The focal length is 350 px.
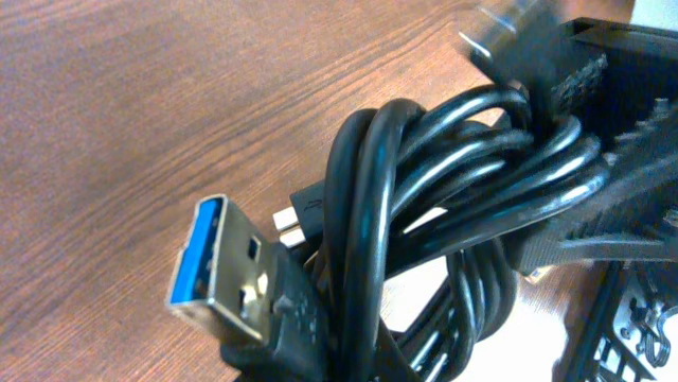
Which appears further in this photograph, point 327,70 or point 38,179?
point 327,70

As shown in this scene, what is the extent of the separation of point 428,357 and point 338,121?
22.6cm

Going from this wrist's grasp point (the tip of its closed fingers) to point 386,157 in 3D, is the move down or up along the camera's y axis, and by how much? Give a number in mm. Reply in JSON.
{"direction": "up", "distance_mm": 41}

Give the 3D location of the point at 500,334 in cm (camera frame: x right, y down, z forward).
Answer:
(14.3, 12.7, 30.4)

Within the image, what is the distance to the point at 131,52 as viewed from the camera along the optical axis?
0.861ft

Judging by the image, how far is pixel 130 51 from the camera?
0.26 metres

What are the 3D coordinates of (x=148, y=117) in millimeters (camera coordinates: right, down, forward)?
(-141, -55, 252)

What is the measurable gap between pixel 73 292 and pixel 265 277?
207mm

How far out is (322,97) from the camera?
0.31m

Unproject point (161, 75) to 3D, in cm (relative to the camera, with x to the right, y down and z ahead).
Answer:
(-13.8, -9.0, 26.5)

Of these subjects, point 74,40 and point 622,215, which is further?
point 74,40

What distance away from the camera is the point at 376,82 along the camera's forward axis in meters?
0.34

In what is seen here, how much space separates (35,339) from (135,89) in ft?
0.56

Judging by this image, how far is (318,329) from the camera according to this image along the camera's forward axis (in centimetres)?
7.4

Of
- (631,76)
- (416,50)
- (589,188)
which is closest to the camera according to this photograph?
(589,188)

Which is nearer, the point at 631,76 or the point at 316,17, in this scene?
the point at 631,76

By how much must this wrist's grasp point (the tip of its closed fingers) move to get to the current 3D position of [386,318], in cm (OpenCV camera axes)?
(3.7, 6.5, 17.2)

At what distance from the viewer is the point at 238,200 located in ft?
0.84

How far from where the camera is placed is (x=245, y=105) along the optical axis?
0.926ft

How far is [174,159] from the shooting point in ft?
0.81

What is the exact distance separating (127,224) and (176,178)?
43 mm

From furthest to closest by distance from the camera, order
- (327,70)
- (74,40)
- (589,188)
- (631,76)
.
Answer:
(327,70), (74,40), (631,76), (589,188)

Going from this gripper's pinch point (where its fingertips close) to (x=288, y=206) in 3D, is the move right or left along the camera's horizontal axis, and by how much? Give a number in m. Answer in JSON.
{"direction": "left", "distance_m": 0.039}

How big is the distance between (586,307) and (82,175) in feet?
1.51

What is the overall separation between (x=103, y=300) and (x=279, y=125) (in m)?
0.17

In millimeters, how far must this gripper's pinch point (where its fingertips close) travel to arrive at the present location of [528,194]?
64

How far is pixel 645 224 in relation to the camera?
4.70 inches
